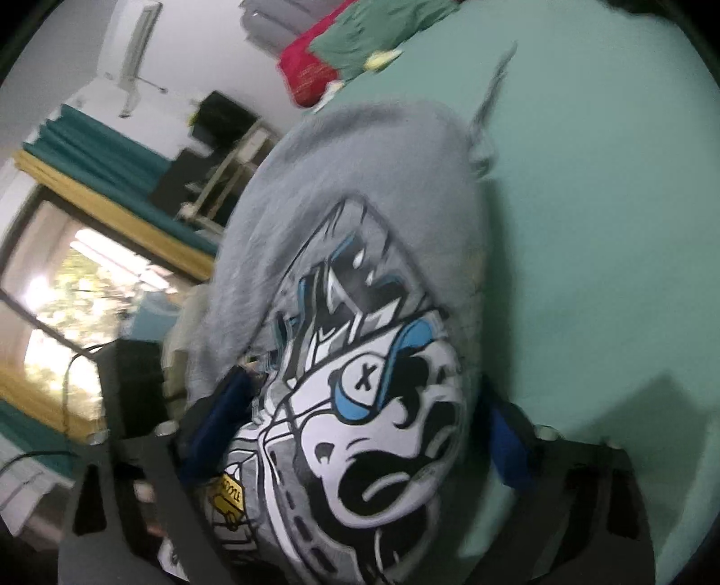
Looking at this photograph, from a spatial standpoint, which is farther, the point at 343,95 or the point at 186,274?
the point at 186,274

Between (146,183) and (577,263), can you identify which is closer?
(577,263)

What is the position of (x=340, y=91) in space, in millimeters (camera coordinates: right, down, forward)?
(-67, -829, 885)

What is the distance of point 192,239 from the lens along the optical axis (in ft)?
4.890

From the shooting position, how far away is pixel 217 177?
148.1cm

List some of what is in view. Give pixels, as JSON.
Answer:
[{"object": "sweatshirt", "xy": [360, 279]}, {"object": "cartoon graphic", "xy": [365, 405]}]

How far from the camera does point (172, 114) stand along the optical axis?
1596 mm

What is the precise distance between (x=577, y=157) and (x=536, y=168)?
0.082 feet

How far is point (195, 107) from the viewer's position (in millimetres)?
1404

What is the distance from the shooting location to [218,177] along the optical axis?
1488 millimetres

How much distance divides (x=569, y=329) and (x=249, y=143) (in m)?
2.027

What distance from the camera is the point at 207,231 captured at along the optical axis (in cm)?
154.4

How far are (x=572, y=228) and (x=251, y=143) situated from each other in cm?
200.7

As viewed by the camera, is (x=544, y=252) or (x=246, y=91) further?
(x=246, y=91)

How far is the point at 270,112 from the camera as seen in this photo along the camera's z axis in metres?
1.652

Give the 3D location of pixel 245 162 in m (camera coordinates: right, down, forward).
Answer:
(-0.750, -0.915, 1.595)

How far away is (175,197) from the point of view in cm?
151.7

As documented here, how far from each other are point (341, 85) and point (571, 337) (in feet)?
4.275
